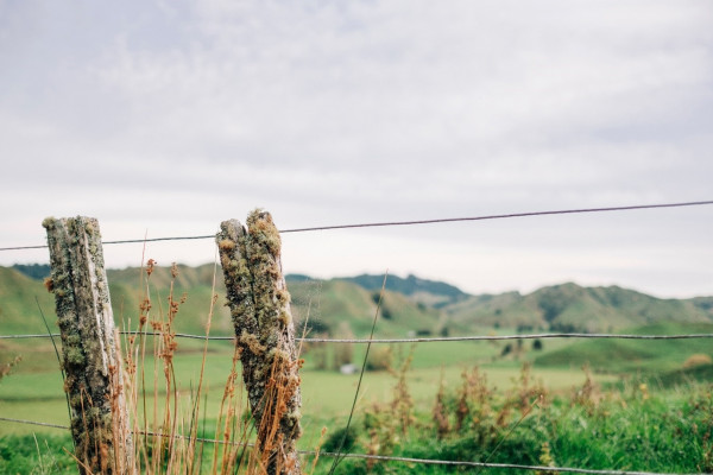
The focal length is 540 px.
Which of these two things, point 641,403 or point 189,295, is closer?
point 189,295

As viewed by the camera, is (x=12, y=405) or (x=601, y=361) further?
(x=601, y=361)

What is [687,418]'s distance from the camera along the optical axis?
432 cm

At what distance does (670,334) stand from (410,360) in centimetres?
345

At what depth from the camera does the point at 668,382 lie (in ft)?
21.2

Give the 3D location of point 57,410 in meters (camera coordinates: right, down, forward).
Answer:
(-2.87, 1.66, 5.16)

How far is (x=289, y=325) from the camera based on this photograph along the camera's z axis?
7.41 feet

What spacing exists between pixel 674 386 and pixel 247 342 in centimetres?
575

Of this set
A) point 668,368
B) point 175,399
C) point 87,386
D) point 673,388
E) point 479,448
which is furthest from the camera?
point 668,368

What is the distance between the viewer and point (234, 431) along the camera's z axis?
6.77ft

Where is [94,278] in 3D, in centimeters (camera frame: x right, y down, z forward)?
(-128, 20, 262)

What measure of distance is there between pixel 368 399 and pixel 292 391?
3.06 m

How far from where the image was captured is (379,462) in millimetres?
4059

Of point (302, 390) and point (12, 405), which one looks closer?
point (302, 390)

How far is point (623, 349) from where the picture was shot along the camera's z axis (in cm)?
953

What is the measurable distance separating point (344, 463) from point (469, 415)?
1.37 m

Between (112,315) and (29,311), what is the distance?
3.72 metres

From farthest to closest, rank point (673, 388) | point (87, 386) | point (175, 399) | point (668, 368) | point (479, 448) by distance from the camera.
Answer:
point (668, 368) > point (673, 388) > point (479, 448) > point (87, 386) > point (175, 399)

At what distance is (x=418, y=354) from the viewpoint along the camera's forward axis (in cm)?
600

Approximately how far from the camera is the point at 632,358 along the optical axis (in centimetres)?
910

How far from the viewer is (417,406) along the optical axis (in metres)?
6.23

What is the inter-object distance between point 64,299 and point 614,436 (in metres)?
3.98

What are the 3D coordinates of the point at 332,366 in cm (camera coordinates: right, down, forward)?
(-41, 217, 903)
